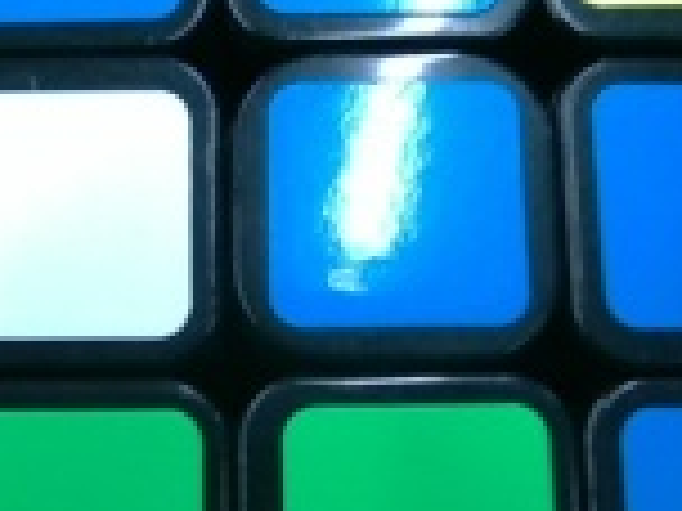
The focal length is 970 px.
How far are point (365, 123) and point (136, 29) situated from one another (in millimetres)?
19

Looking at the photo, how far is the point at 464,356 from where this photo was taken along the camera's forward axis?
7.0 centimetres

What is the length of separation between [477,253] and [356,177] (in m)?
0.01

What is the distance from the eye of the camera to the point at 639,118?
2.89 inches

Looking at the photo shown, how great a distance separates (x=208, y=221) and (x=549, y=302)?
0.99 inches

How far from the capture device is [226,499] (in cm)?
6.7

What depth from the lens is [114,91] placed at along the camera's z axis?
0.07m

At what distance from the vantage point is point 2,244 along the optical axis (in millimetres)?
69

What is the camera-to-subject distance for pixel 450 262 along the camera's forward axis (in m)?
0.07

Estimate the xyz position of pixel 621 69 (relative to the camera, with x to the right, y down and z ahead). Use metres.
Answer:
(0.020, -0.013, 0.074)

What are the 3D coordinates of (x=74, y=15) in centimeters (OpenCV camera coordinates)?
(-2.0, -1.8, 7.3)

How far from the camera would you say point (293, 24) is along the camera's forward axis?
2.90 inches

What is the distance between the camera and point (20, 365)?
0.07 m
